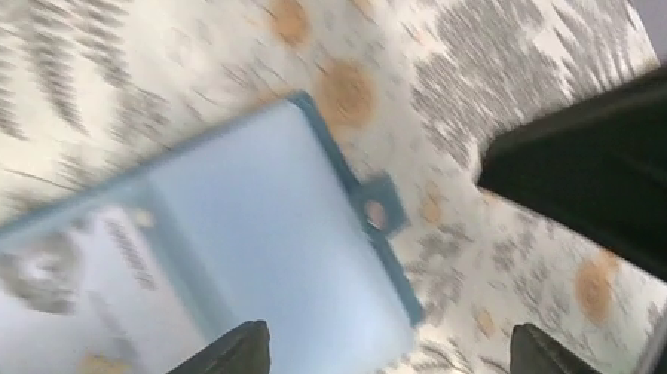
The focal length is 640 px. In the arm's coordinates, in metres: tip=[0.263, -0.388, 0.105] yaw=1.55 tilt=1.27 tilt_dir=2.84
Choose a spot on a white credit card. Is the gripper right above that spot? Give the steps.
White credit card: pixel (70, 312)
Where the gripper would land: (203, 365)
Gap right in the picture ~ -0.047 m
Gap up in the picture ~ 0.011 m
Picture right, in the arm's axes = (cos(yaw), sin(yaw)) = (cos(1.55), sin(1.55)) = (0.021, 1.000)
Picture up, in the arm's axes = (-sin(yaw), cos(yaw)) = (-1.000, 0.021)
Move = gap right * picture right + gap up * picture up = -0.047 * (0.021, 1.000) + 0.011 * (-1.000, 0.021) = (-0.012, -0.047) m
Target = tip + move = (0.263, -0.388) + (-0.012, -0.047) = (0.251, -0.435) m
Distance to move = sqrt((-0.012)**2 + (-0.047)**2) = 0.049 m
Lined up (within 0.02 m)? 0.049 >= 0.02, so no
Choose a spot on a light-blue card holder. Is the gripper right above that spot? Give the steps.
Light-blue card holder: pixel (259, 227)
Where the gripper would land: (203, 365)
Gap right in the picture ~ 0.011 m
Gap up in the picture ~ 0.049 m
Picture right, in the arm's axes = (cos(yaw), sin(yaw)) = (cos(1.55), sin(1.55)) = (0.021, 1.000)
Picture up, in the arm's axes = (-sin(yaw), cos(yaw)) = (-1.000, 0.021)
Move = gap right * picture right + gap up * picture up = 0.011 * (0.021, 1.000) + 0.049 * (-1.000, 0.021) = (-0.049, 0.012) m
Target = tip + move = (0.263, -0.388) + (-0.049, 0.012) = (0.214, -0.376) m
Distance to move = sqrt((-0.049)**2 + 0.012**2) = 0.050 m
Lined up (within 0.02 m)? 0.050 >= 0.02, so no
